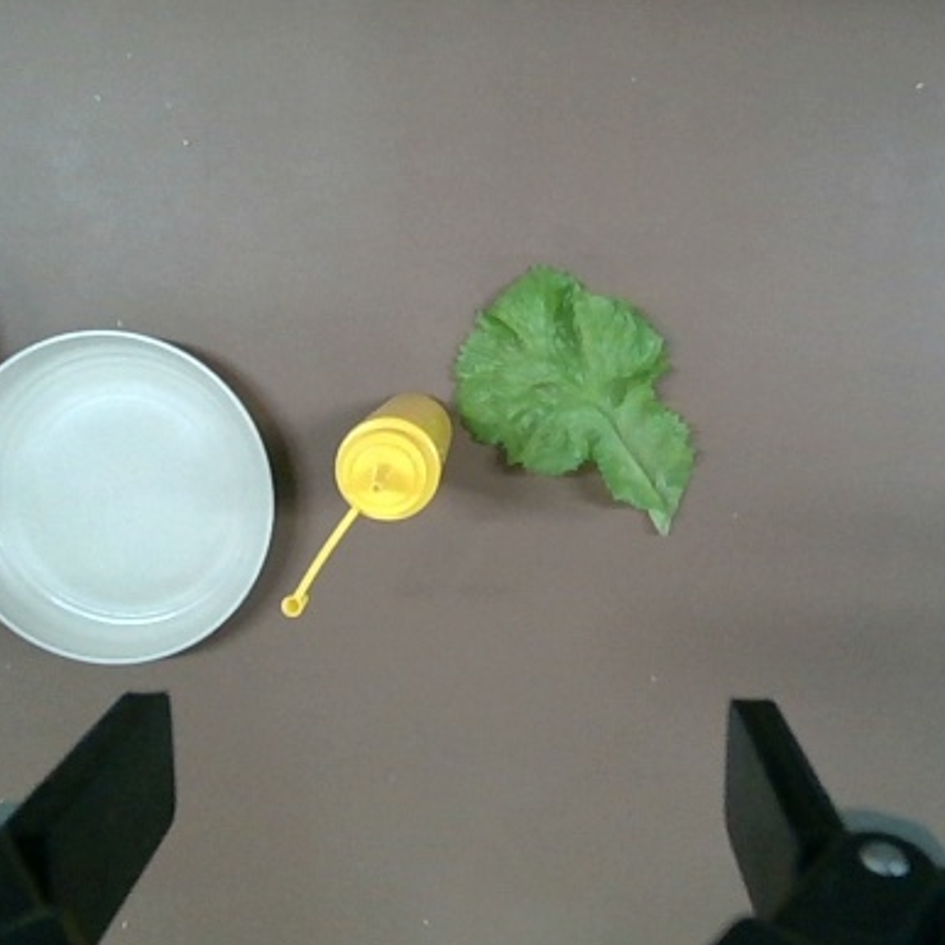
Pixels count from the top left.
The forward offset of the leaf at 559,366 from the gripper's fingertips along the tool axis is 40 centimetres.
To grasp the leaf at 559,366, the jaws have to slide right.
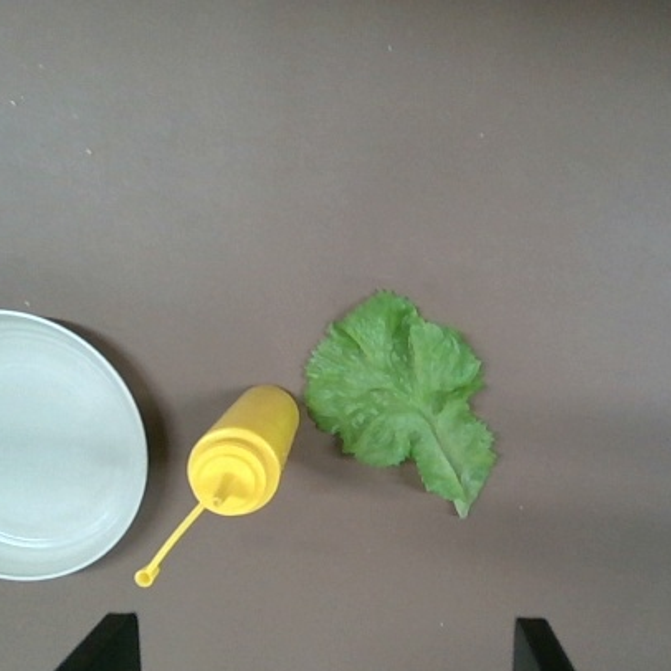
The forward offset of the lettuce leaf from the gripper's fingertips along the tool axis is 29 centimetres.
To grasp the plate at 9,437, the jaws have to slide left.
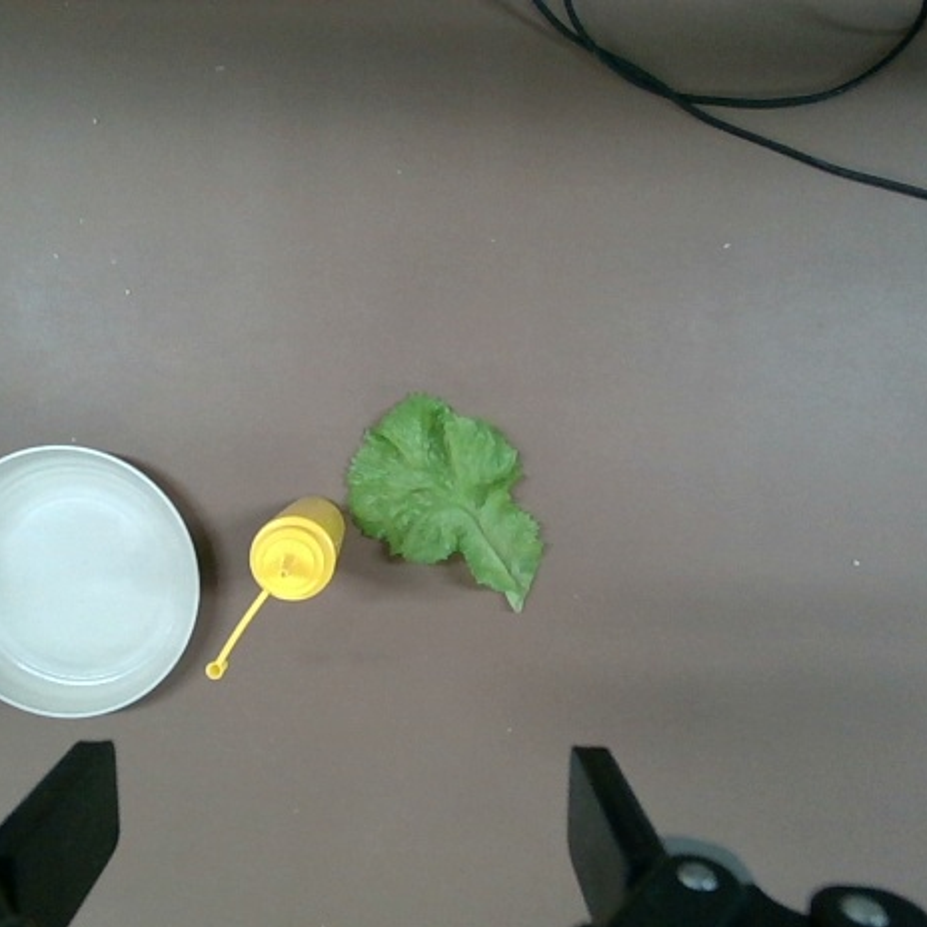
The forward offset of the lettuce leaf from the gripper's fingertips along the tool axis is 40 centimetres.
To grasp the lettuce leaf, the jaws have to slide right.
